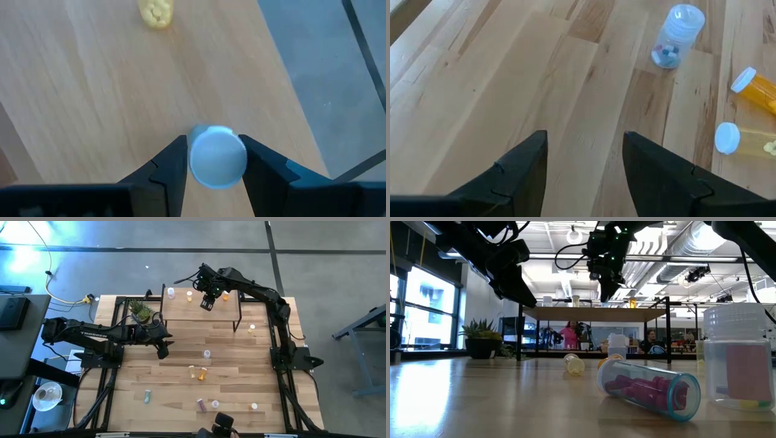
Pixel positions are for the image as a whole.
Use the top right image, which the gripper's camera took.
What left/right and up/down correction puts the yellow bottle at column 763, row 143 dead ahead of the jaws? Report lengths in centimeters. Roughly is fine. 17 cm right, 6 cm down
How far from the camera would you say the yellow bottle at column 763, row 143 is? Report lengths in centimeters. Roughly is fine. 24 cm
